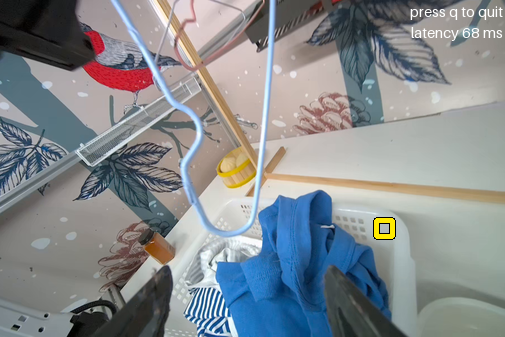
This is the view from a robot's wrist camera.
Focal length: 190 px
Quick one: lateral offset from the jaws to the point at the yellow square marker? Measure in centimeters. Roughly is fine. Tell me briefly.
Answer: Just about 18 centimetres right.
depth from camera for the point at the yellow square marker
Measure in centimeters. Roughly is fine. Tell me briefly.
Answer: 24 centimetres or so.
